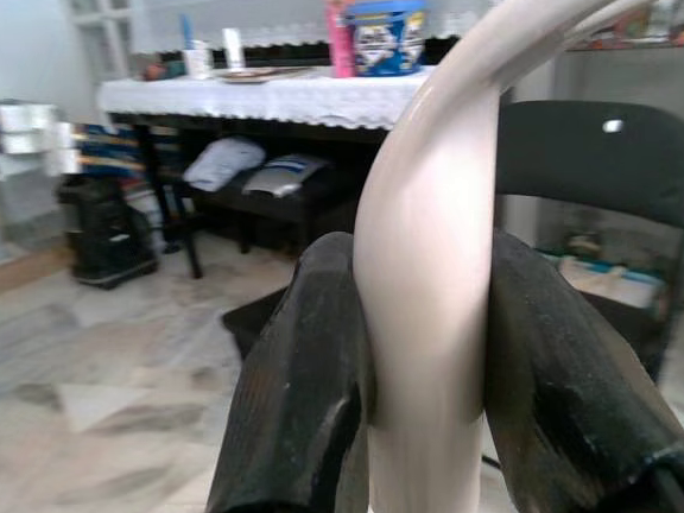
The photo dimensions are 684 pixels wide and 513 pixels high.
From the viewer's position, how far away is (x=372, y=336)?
73 millimetres

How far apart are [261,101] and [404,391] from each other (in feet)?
4.44

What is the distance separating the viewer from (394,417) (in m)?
0.08

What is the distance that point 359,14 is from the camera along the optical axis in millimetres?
1138

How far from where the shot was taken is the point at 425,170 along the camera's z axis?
6.6 centimetres

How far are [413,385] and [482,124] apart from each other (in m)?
0.04

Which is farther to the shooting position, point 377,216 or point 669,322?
point 669,322

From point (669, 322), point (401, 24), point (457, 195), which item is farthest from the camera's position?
point (401, 24)

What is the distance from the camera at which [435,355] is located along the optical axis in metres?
0.07

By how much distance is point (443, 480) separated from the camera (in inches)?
3.28

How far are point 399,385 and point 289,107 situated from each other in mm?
1279

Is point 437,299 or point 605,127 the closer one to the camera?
point 437,299

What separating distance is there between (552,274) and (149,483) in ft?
3.73

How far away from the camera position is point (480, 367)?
7.7 cm

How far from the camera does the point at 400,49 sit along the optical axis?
1141mm

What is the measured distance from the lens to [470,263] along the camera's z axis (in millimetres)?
67

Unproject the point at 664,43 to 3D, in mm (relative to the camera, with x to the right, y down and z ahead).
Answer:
(706, -466, 1024)

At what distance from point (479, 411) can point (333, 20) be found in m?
1.22

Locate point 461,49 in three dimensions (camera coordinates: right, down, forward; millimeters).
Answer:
(16, -28, 64)

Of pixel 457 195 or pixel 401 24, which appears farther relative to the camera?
pixel 401 24

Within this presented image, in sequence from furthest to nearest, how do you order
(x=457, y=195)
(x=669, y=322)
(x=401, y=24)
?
(x=401, y=24)
(x=669, y=322)
(x=457, y=195)

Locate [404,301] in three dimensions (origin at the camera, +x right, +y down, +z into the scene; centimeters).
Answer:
(0.9, 0.6, 6.9)
